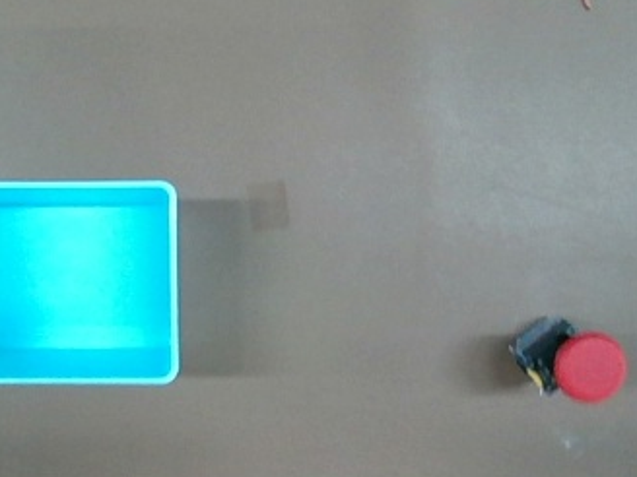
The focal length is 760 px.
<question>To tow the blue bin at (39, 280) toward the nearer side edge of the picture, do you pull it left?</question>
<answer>yes</answer>
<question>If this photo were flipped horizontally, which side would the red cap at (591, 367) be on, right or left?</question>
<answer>left</answer>
